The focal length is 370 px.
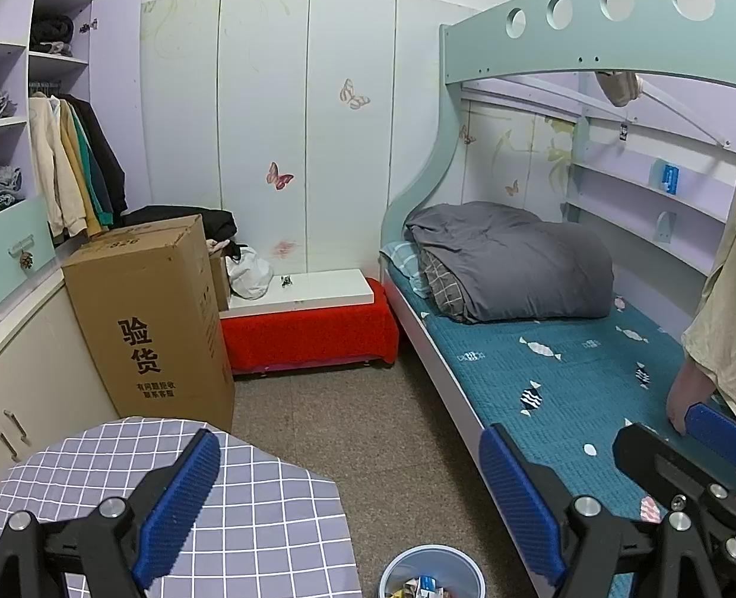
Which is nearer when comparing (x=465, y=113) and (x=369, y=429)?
(x=369, y=429)

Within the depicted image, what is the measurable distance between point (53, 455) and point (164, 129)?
57.00 inches

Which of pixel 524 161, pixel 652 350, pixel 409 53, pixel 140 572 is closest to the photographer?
pixel 140 572

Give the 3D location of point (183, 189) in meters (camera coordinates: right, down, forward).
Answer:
(-0.839, -0.525, 1.475)

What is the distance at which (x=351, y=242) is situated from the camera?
179.2 cm

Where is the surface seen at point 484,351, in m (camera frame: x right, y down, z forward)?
(0.390, 0.170, 1.163)

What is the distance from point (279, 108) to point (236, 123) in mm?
198

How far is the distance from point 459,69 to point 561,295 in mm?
1029

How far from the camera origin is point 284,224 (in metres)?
1.679

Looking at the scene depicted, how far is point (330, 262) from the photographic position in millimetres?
1817

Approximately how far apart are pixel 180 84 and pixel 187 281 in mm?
984

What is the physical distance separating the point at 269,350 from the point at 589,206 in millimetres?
1830

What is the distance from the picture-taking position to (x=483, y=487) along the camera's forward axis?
1.118 meters

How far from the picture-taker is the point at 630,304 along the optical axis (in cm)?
152.0

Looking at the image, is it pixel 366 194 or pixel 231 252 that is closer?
pixel 231 252

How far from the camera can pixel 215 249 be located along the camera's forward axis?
4.491 feet

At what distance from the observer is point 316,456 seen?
49.35 inches

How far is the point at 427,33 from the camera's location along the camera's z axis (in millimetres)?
1378

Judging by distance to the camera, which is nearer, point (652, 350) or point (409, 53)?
point (652, 350)

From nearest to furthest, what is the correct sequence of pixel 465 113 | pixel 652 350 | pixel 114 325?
pixel 114 325, pixel 652 350, pixel 465 113

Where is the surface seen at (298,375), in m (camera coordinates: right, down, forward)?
(-0.326, 0.357, 1.678)

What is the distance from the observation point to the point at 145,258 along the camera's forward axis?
35.36 inches

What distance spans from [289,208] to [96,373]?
1105 mm
